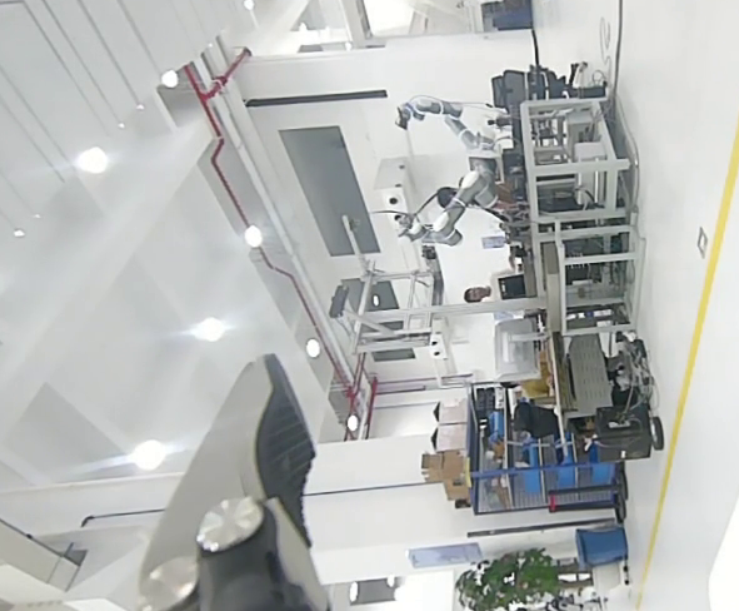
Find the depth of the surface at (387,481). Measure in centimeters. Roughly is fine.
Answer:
Looks like 603 centimeters.
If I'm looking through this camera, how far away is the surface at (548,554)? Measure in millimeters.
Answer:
The surface at (548,554) sits about 5477 millimeters away.
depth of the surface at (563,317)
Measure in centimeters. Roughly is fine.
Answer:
Roughly 430 centimeters.
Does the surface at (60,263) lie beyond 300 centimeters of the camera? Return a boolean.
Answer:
True
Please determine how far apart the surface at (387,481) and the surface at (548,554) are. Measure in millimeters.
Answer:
Straight line: 1857 millimeters.
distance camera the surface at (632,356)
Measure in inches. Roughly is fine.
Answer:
160 inches from the camera.
